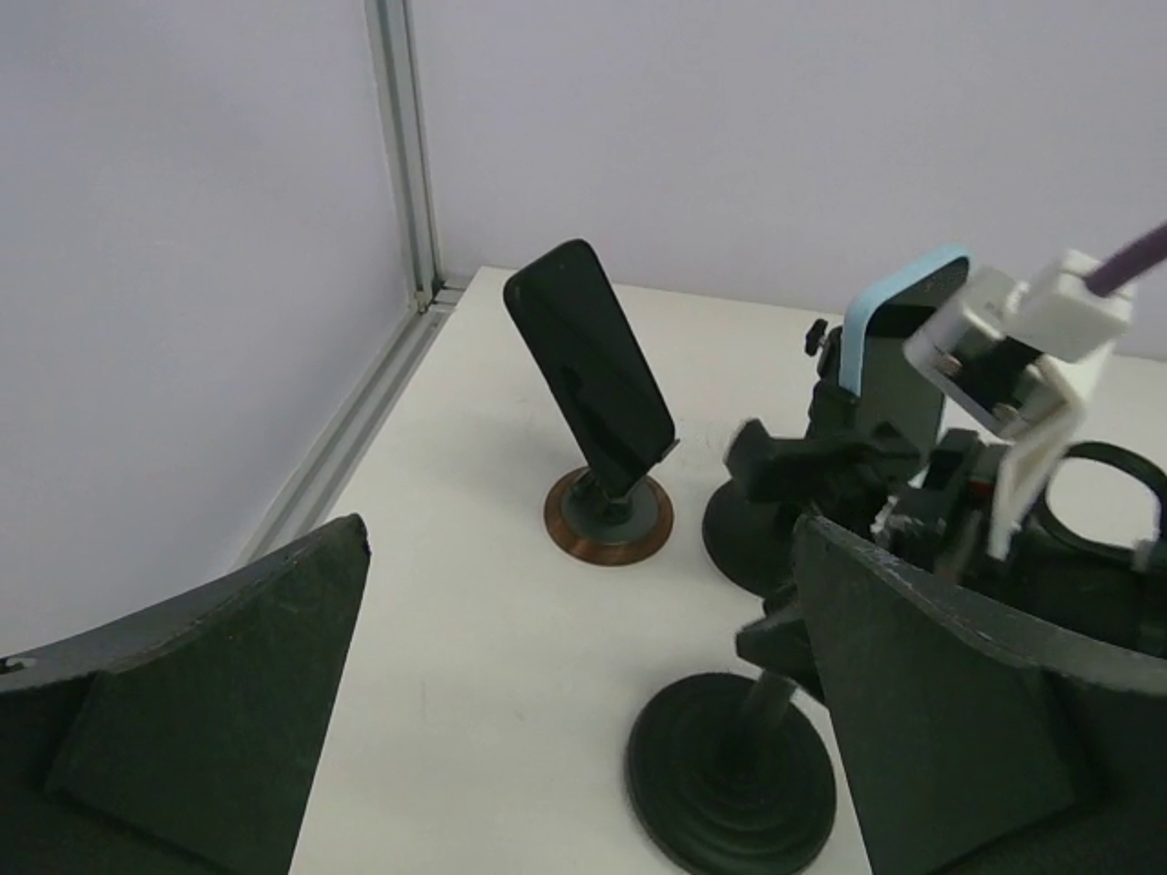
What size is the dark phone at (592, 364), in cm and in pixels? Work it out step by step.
True size ~ 15.0 cm
Edges: (540, 258), (646, 472)
Size in the image = sqrt((646 - 540)**2 + (472 - 258)**2) = 239 px
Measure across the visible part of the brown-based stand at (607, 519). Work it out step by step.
True size ~ 9.3 cm
Edges: (543, 510), (672, 528)
Size in the image = sqrt((672 - 543)**2 + (528 - 510)**2) = 130 px
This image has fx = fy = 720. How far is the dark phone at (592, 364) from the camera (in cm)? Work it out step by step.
Depth = focal length * true size / size in the image = 720 * 15.0 / 239 = 45.2 cm
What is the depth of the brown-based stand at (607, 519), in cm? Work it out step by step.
Depth = focal length * true size / size in the image = 720 * 9.3 / 130 = 51.5 cm
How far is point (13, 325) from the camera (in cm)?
33.2
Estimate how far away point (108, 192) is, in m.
0.37
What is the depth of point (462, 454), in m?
0.57
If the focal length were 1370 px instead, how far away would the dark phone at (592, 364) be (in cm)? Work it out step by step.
Depth = focal length * true size / size in the image = 1370 * 15.0 / 239 = 86.0 cm
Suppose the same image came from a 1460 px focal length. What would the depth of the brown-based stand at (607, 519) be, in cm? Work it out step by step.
Depth = focal length * true size / size in the image = 1460 * 9.3 / 130 = 104.4 cm
